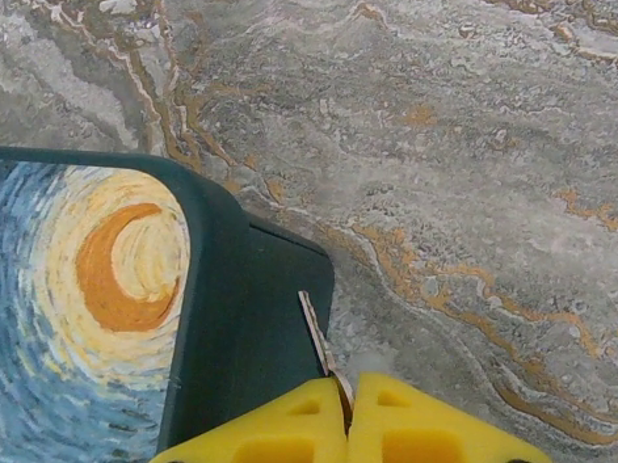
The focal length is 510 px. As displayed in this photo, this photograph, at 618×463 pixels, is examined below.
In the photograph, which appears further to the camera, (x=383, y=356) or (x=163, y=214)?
(x=383, y=356)

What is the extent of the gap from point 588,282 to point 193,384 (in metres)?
0.10

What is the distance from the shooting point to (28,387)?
0.273 ft

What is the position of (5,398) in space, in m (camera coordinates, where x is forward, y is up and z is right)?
(0.085, -0.026, -0.048)

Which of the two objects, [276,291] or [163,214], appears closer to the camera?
[163,214]

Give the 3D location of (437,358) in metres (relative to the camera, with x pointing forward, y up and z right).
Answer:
(0.135, -0.034, 0.034)

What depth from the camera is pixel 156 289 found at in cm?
7.6

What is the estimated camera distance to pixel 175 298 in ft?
0.25

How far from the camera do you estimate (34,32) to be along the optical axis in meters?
0.20

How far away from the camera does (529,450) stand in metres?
0.07

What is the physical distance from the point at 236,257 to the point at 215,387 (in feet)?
0.07

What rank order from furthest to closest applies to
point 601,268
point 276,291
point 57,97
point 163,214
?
point 57,97 → point 601,268 → point 276,291 → point 163,214

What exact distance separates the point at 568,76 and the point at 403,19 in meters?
0.05

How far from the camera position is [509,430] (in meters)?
0.13

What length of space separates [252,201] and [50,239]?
0.262 feet

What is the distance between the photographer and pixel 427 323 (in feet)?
0.45

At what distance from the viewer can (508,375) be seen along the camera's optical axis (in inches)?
5.07
